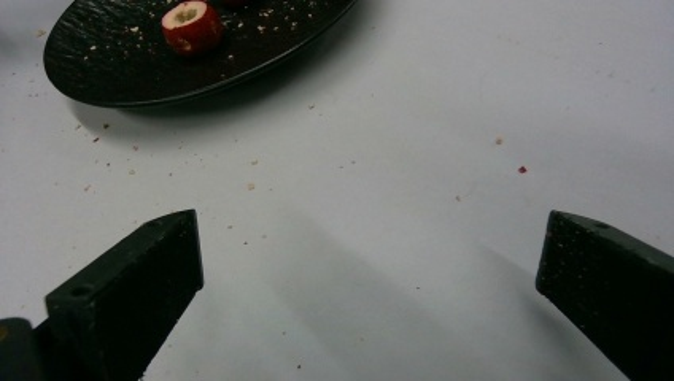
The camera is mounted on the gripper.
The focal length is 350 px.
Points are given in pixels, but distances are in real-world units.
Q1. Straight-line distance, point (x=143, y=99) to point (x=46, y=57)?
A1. approx. 96 mm

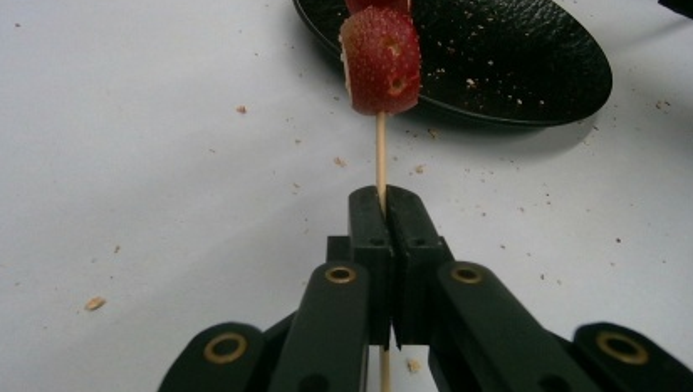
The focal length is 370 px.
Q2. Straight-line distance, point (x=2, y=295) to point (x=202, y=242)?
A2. approx. 58 mm

